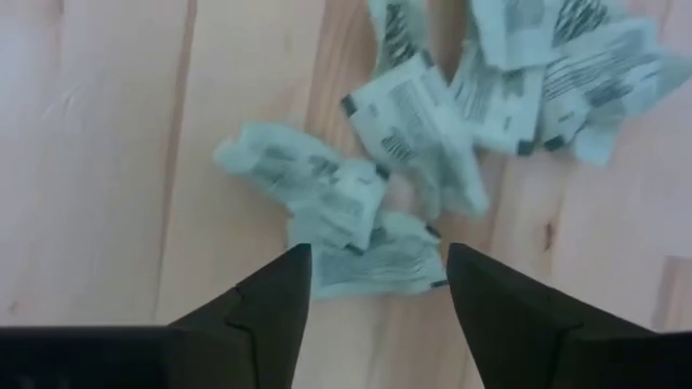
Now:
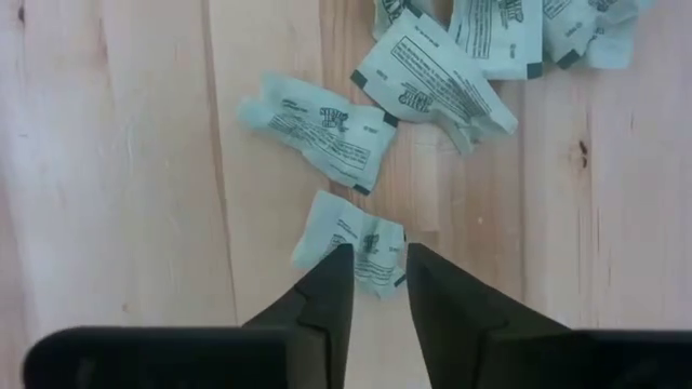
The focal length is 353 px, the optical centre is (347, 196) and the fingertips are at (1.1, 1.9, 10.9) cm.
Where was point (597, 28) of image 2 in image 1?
[586, 121]
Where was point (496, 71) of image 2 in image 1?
[487, 139]
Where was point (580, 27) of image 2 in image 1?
[572, 116]
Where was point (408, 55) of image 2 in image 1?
[404, 102]
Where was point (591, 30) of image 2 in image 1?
[581, 121]
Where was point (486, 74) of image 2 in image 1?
[476, 139]
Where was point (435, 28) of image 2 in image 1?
[437, 82]
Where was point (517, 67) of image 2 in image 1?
[508, 140]
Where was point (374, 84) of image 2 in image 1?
[362, 118]
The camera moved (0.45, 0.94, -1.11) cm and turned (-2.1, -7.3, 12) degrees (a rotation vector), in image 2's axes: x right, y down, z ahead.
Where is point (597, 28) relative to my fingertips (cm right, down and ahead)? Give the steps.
Same point in image 1: (586, 121)
Lens distortion: small
Without the rotation = (586, 121) rotated by (2.1, 7.3, -12) degrees = (636, 40)
Disparity in x = 636 - 597 = 39 px
Pixels from centre = 636 - 347 = 289 px
Depth = (focal length · move right - pixels from centre · move ahead) / disparity = (353 · 0.45 - 289 · (-1.11)) / 39 = (158.85 - (-320.79)) / 39 = 479.64 / 39 = 12.3 cm
Right of the camera = (x - centre x) · depth / focal length = (597 - 347) · 12.3 / 353 = 8.7 cm
Down from the camera = (y - centre y) · depth / focal length = (28 - 196) · 12.3 / 353 = -5.9 cm
Offset = (right, down, depth) - fingertips = (8.7, -5.9, 12.3) - (1.1, 1.9, 10.9) = (7.6, -7.8, 1.4) cm
If I closed now, would that point be between the fingertips? no
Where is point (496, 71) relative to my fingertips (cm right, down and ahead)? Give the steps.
Same point in image 1: (487, 139)
Lens distortion: small
Without the rotation = (487, 139) rotated by (2.1, 7.3, -12) degrees = (525, 87)
Disparity in x = 525 - 496 = 29 px
Pixels from centre = 525 - 347 = 178 px
Depth = (focal length · move right - pixels from centre · move ahead) / disparity = (353 · 0.45 - 178 · (-1.11)) / 29 = (158.85 - (-197.58)) / 29 = 356.43 / 29 = 12.3 cm
Right of the camera = (x - centre x) · depth / focal length = (496 - 347) · 12.3 / 353 = 5.2 cm
Down from the camera = (y - centre y) · depth / focal length = (71 - 196) · 12.3 / 353 = -4.4 cm
Offset = (right, down, depth) - fingertips = (5.2, -4.4, 12.3) - (1.1, 1.9, 10.9) = (4.1, -6.3, 1.4) cm
If I closed now, would that point be between the fingertips? no
